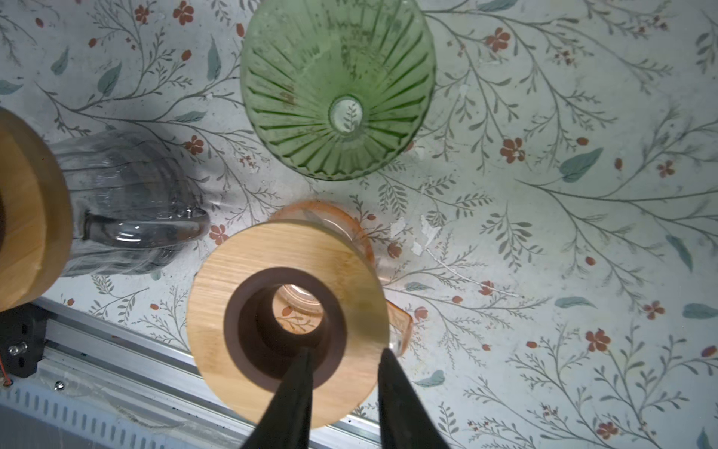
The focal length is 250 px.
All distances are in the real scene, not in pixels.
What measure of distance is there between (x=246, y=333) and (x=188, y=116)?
0.180m

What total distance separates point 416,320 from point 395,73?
179 mm

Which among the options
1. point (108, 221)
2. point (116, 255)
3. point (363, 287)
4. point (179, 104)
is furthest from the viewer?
point (179, 104)

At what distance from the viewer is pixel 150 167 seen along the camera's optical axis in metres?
0.182

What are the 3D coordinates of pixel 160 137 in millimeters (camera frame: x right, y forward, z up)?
(-160, 217, 66)

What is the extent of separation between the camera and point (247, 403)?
0.127 meters

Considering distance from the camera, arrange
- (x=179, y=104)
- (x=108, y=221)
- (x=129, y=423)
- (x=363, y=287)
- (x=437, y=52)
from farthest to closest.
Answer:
(x=129, y=423) → (x=179, y=104) → (x=437, y=52) → (x=108, y=221) → (x=363, y=287)

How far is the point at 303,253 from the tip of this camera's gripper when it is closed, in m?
0.045

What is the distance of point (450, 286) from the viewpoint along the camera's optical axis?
211mm

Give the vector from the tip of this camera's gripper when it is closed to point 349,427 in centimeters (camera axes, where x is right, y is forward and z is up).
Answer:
(0.4, 14.4, -13.4)

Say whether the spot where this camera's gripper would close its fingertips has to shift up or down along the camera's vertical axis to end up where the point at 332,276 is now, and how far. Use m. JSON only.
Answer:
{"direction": "up", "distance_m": 0.026}

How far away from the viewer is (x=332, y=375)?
121 mm

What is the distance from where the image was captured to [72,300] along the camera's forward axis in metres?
0.245

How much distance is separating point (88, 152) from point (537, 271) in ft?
1.087

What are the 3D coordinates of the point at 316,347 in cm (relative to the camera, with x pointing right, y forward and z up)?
(-1.6, 13.1, -6.3)

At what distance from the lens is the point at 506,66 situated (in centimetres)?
18.6

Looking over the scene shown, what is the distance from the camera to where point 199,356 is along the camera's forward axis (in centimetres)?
12.6

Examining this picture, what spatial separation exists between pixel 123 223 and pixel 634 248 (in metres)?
0.354

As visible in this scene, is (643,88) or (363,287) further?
(643,88)

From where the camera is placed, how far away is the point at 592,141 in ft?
0.615

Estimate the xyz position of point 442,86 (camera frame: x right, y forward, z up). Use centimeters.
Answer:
(7.3, 19.2, 9.5)

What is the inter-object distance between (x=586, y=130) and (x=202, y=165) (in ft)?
1.001

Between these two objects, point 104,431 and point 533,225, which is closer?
point 533,225

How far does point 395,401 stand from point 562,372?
0.769 feet

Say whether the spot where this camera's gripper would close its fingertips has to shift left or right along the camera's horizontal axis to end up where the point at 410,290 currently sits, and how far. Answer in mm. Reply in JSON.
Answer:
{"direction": "right", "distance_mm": 56}

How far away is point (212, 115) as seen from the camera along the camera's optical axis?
0.690 feet
